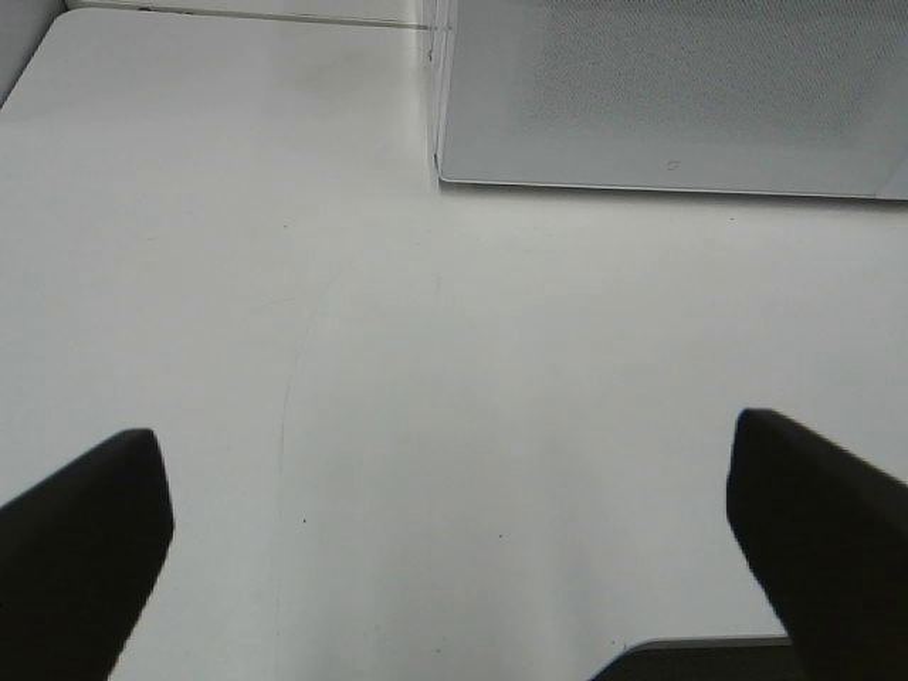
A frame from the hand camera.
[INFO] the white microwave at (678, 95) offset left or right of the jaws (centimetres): 16.4 to the right
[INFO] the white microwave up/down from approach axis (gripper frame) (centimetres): 3.8 up
